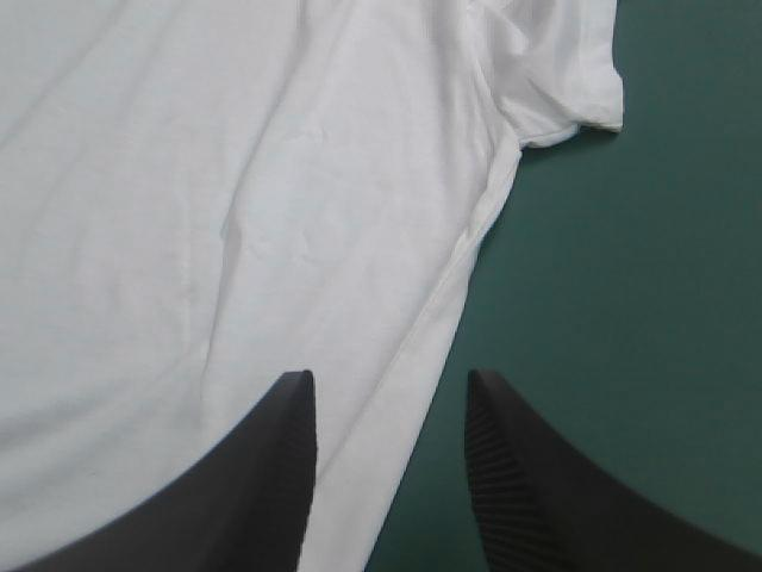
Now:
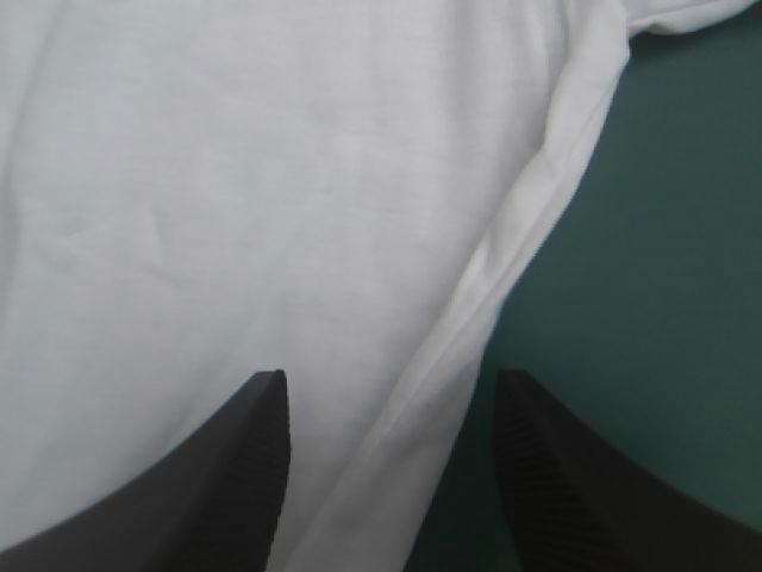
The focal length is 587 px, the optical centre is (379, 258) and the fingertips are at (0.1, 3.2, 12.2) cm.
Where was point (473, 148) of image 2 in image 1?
[455, 195]
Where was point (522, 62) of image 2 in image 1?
[474, 159]
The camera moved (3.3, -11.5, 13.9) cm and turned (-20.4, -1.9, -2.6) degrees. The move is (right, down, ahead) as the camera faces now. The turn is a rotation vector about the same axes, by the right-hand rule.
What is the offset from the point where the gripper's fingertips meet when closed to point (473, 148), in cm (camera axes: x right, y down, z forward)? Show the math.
Match in image 1: (455, 195)
Lens distortion: small
Without the rotation = (455, 195) rotated by (20.4, 1.9, 2.6) degrees = (493, -31)
Shift in y = -31 − 148 = -179 px
Pixels from centre = -31 − 258 = -289 px
Depth = (focal length × move down − pixels from centre × move ahead) / shift = (587 × (-11.5) − (-289) × 13.9) / (-179) = (-6750.5 − (-4017.1)) / (-179) = -2733.4 / (-179) = 15.3 cm
Right of the camera = (x − centre x) × depth / focal length = (473 − 379) × 15.3 / 587 = 2.5 cm
Down from the camera = (y − centre y) × depth / focal length = (148 − 258) × 15.3 / 587 = -2.9 cm
From the fingertips = (right, down, depth) − fingertips = (2.5, -2.9, 15.3) − (0.1, 3.2, 12.2) = (2.4, -6.1, 3.1) cm
Between the fingers? no
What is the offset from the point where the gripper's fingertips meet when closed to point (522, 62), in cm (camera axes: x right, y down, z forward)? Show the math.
Match in image 1: (474, 159)
Lens distortion: small
Without the rotation = (474, 159) rotated by (20.4, 1.9, 2.6) degrees = (519, -76)
Shift in y = -76 − 62 = -138 px
Pixels from centre = -76 − 258 = -334 px
Depth = (focal length × move down − pixels from centre × move ahead) / shift = (587 × (-11.5) − (-334) × 13.9) / (-138) = (-6750.5 − (-4642.6)) / (-138) = -2107.9 / (-138) = 15.3 cm
Right of the camera = (x − centre x) × depth / focal length = (522 − 379) × 15.3 / 587 = 3.7 cm
Down from the camera = (y − centre y) × depth / focal length = (62 − 258) × 15.3 / 587 = -5.1 cm
From the fingertips = (right, down, depth) − fingertips = (3.7, -5.1, 15.3) − (0.1, 3.2, 12.2) = (3.6, -8.3, 3.1) cm
Between the fingers? no
